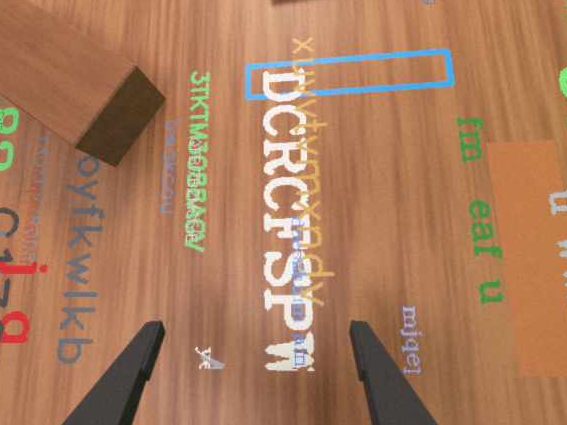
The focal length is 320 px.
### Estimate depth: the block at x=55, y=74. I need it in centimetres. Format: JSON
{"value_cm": 16.2}

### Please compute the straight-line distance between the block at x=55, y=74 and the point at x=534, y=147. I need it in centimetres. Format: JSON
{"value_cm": 25.6}

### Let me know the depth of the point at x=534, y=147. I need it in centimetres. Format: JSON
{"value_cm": 17.2}

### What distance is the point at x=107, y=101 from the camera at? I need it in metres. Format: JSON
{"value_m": 0.158}

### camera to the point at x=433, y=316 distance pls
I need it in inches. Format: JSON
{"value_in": 6.4}

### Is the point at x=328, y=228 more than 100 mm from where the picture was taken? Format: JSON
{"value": true}

